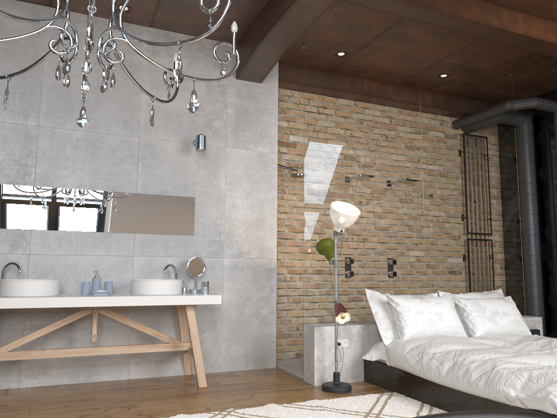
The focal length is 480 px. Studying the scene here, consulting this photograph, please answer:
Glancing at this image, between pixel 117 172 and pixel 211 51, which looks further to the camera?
pixel 211 51

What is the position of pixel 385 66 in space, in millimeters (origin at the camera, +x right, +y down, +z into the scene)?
(1131, -1504, 5102)

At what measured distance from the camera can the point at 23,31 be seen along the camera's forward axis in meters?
4.32

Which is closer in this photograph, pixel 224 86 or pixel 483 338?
pixel 483 338

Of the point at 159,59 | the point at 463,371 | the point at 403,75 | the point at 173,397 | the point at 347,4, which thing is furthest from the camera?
the point at 403,75

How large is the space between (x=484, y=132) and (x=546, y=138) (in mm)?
1428

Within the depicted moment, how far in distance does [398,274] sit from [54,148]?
3476mm

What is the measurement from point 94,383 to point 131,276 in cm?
95

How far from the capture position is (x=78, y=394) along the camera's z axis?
12.5ft

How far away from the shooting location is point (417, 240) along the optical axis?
5.01 m

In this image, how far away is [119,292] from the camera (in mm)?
4392

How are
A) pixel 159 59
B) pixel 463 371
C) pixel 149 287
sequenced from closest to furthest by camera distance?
pixel 463 371 < pixel 149 287 < pixel 159 59

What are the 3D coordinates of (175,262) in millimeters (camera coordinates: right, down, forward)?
(-983, 508, 4623)

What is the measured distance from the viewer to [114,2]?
2.26 meters

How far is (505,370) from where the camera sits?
3048mm

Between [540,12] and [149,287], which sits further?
[540,12]

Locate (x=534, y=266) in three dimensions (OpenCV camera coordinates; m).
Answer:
(3.29, 0.74, 6.18)

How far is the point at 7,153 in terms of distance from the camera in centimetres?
416

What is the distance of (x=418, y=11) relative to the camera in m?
4.05

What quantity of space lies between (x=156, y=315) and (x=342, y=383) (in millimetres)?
1798

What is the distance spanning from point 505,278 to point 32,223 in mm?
4890

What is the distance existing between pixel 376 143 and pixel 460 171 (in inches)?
44.2

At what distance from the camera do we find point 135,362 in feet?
14.4
